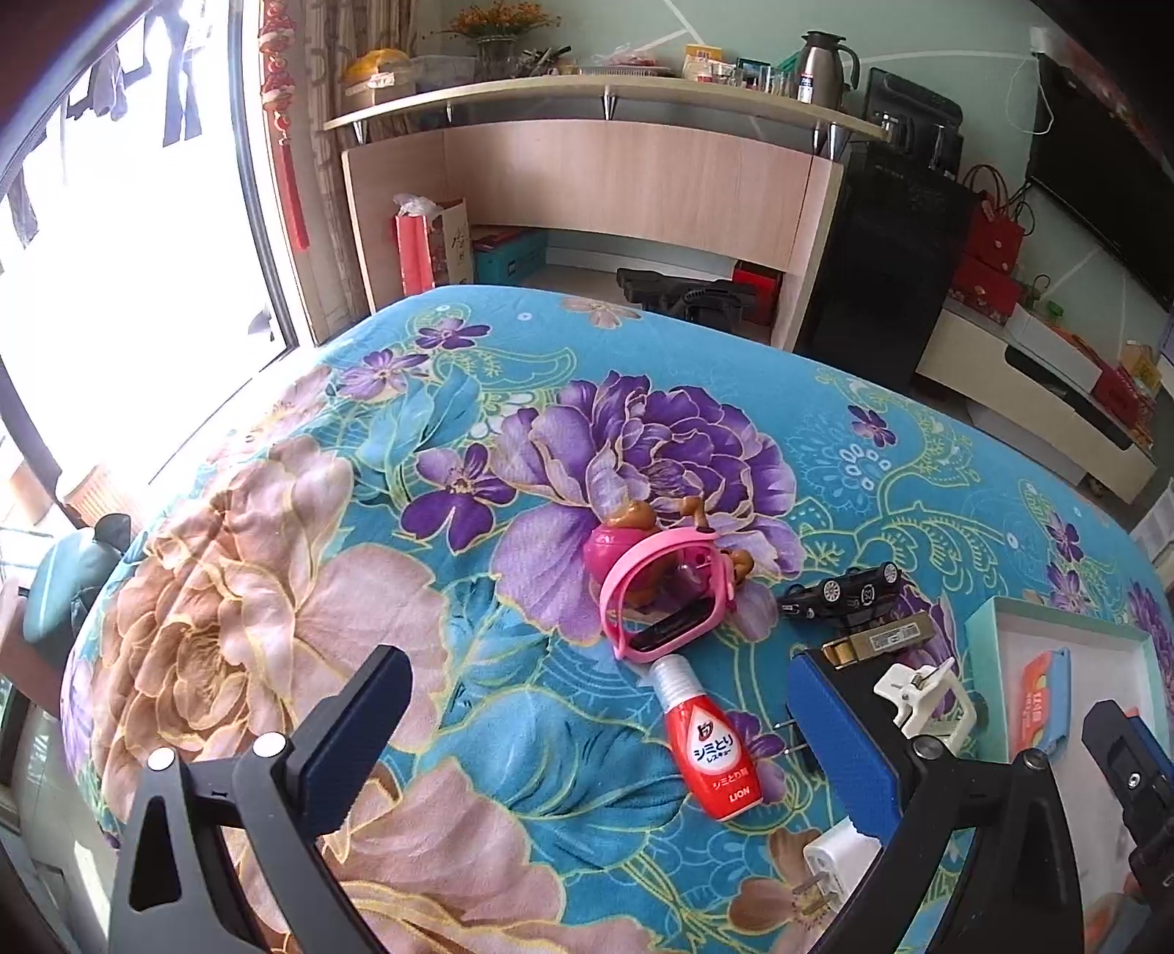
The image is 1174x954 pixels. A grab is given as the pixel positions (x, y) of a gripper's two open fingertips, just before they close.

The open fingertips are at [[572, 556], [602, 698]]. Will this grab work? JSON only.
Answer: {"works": false, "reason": "slips"}

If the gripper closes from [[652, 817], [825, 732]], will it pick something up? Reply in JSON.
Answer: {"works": false, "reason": "off_balance"}

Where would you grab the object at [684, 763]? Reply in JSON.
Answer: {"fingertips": [[579, 653], [750, 583]]}

